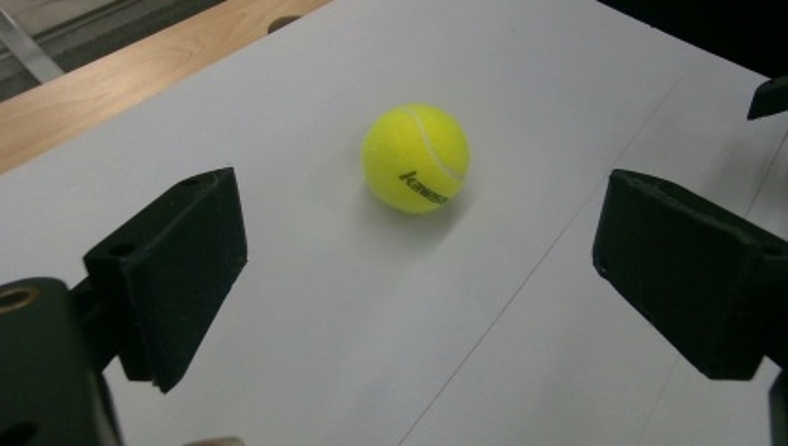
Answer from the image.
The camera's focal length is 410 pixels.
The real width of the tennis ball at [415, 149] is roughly 62 mm.
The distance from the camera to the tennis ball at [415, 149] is 222 mm.
